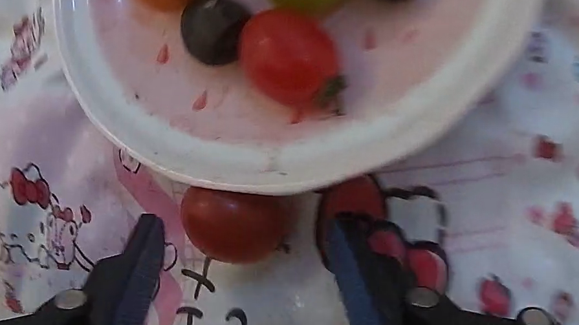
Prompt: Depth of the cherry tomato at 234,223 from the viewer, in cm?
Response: The depth is 11.7 cm.

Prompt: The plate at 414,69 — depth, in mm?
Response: Its depth is about 110 mm.

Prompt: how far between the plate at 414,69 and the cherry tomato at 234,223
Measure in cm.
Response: Around 7.1 cm.

